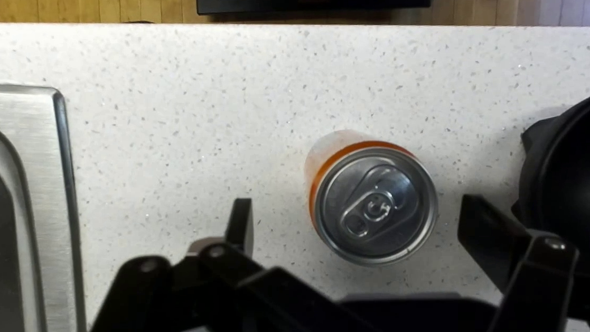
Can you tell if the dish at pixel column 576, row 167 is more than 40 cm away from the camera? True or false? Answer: False.
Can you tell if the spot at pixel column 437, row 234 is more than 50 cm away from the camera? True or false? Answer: False.
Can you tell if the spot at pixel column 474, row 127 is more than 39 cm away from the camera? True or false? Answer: False.
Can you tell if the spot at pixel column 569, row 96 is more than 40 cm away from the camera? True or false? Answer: False.
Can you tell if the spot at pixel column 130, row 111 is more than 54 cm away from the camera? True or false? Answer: False.
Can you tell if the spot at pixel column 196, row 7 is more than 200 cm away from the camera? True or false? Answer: False.
